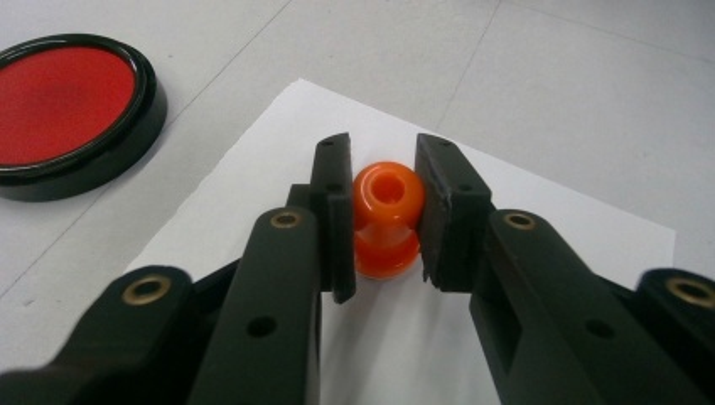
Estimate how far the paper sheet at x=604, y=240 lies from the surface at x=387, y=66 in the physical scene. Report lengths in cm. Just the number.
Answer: 10.5
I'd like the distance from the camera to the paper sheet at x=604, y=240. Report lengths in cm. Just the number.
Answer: 12.0
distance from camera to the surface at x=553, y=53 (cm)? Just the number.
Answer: 16.4
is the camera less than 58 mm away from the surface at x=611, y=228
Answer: no
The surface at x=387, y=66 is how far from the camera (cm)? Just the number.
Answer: 15.7
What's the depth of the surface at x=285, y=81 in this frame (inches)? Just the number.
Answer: 5.9
